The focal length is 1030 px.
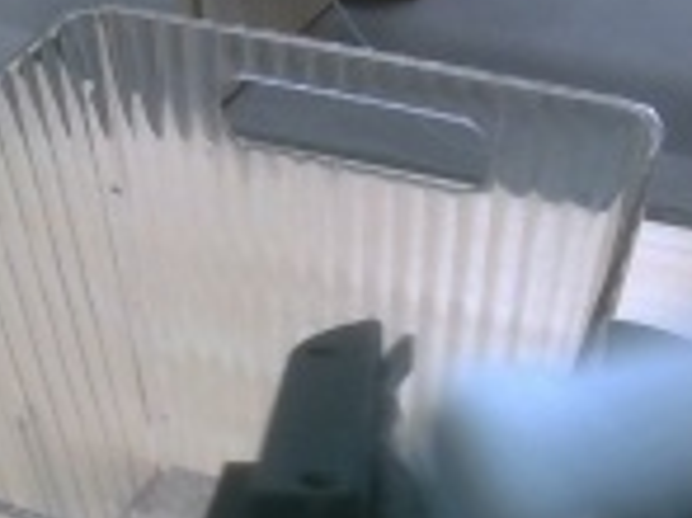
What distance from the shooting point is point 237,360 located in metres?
0.23

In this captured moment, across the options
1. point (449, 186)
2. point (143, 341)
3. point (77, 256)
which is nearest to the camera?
point (449, 186)

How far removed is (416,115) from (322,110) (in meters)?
0.02

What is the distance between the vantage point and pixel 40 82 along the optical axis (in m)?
0.19

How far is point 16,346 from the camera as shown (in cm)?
19.9

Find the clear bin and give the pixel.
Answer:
(185,388)

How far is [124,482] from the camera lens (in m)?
0.24

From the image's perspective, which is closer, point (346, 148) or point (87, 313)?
point (346, 148)

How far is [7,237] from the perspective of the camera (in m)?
0.19

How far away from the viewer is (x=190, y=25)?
19.3 cm

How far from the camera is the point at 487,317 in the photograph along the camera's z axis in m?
0.20

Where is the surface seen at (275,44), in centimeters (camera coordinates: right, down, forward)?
(-1.2, -3.8, 18.7)

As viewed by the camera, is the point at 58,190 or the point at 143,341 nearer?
the point at 58,190

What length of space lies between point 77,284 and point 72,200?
1.9 centimetres

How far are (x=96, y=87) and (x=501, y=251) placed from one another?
8.4 cm

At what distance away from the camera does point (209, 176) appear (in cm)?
21.0

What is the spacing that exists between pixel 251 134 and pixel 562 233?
0.205 ft

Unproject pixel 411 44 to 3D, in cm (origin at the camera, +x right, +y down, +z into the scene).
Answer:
(13.9, -43.9, 214.6)
